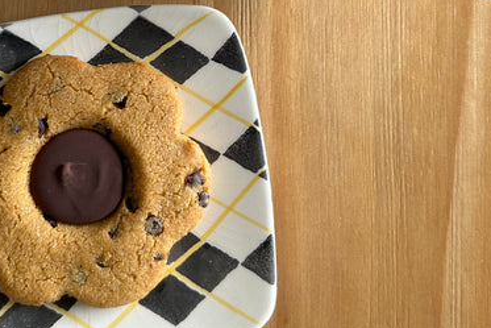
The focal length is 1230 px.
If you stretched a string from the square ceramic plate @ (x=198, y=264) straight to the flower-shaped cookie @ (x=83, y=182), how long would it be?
Best guess: 5.0 centimetres.

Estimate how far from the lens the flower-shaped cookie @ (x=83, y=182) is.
Around 41.9 centimetres.

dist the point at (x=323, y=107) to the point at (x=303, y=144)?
Close to 1.5 centimetres.

